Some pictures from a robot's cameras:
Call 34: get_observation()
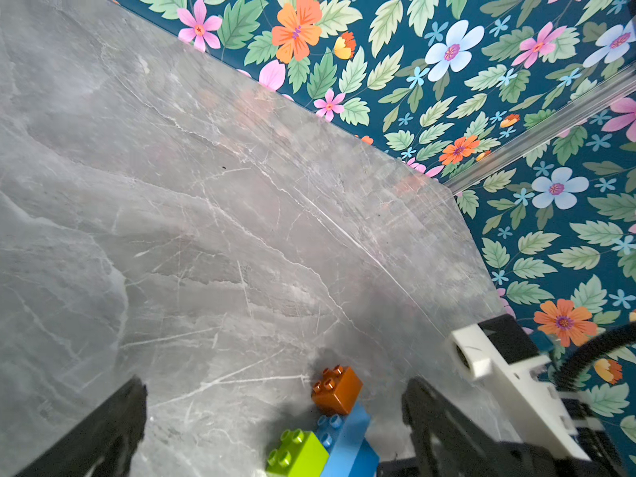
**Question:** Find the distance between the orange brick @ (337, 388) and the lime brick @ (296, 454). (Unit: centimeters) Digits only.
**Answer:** 5.5

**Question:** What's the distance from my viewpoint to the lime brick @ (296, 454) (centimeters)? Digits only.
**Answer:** 17.9

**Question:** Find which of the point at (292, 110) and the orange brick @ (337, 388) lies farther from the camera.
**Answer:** point at (292, 110)

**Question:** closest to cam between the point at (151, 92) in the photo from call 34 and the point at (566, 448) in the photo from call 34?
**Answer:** point at (566, 448) in the photo from call 34

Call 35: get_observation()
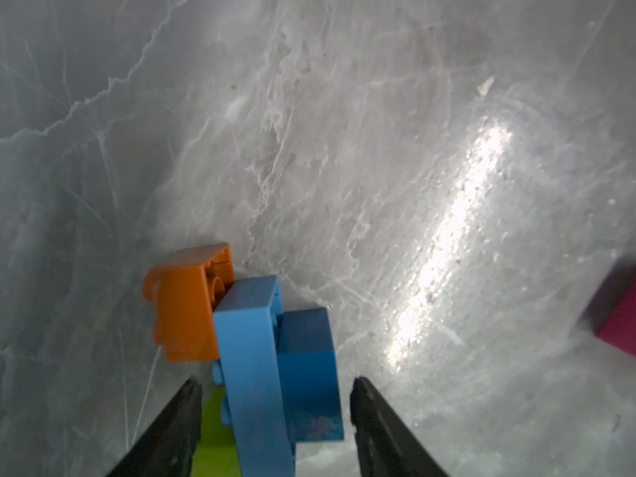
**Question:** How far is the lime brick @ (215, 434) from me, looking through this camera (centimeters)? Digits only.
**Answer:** 7.2

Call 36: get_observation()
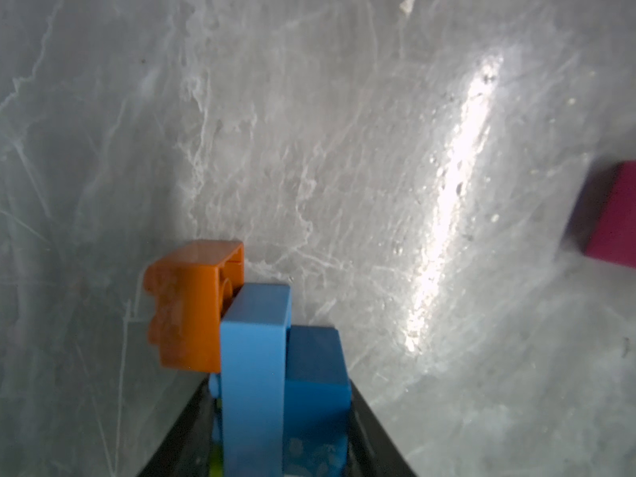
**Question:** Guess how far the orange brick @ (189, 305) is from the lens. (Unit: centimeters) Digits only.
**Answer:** 7.6

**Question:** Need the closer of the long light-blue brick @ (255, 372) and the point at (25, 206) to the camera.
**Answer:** long light-blue brick @ (255, 372)

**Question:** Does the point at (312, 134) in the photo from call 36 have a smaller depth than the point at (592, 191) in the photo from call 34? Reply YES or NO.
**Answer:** YES

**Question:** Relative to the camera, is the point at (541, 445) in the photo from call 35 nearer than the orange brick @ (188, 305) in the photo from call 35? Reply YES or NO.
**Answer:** NO

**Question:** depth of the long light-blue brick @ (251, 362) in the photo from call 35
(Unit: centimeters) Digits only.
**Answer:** 8.4

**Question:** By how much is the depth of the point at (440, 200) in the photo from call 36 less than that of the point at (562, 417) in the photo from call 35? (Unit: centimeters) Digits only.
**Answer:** 2.5

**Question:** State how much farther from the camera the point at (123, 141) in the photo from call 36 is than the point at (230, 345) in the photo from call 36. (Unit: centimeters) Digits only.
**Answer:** 2.0

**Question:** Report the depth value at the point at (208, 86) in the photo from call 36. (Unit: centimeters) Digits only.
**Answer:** 9.1

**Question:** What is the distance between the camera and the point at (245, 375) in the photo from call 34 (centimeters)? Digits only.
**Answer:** 20.5

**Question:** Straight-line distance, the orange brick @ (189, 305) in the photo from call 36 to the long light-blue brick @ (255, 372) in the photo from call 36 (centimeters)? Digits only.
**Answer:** 2.7

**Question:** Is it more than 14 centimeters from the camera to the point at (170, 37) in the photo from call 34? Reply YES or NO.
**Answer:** YES

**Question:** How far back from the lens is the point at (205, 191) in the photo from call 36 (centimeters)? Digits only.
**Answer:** 9.7

